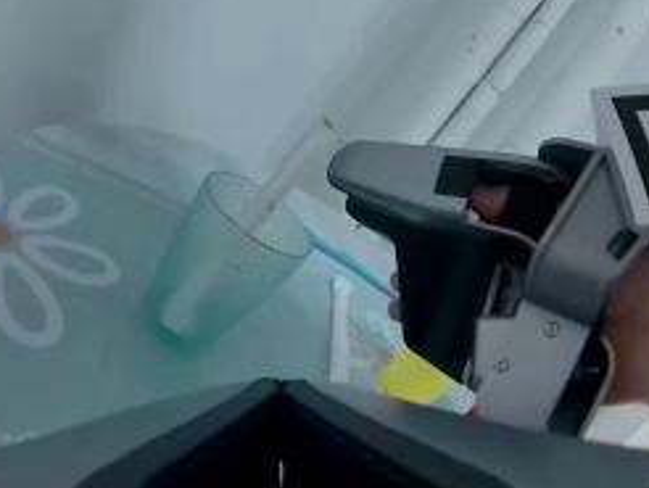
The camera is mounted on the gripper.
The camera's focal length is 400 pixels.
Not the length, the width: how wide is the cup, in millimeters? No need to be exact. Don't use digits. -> Sixty-four millimetres.
